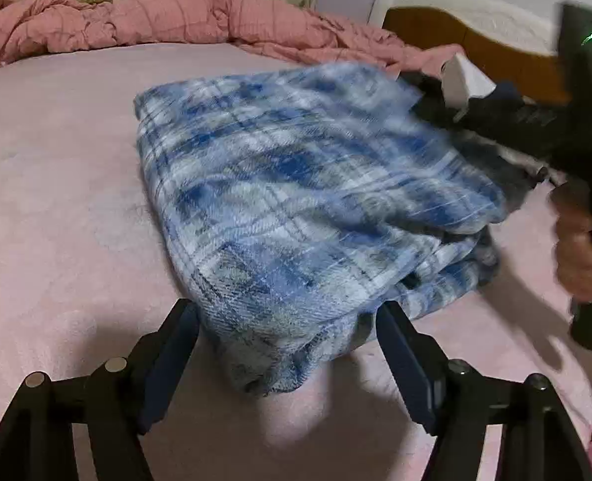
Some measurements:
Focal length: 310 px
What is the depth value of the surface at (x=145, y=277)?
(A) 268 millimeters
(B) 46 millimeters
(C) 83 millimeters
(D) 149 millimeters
(D) 149 millimeters
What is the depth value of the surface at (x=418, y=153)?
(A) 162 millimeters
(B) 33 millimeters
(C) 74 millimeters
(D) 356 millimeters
(A) 162 millimeters
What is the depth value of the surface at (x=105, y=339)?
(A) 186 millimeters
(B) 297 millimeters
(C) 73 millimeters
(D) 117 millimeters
(D) 117 millimeters
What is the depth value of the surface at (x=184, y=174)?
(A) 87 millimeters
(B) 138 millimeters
(B) 138 millimeters
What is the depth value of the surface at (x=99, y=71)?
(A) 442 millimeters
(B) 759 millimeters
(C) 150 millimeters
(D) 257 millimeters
(A) 442 millimeters
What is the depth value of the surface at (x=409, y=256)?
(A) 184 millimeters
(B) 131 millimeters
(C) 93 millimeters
(B) 131 millimeters
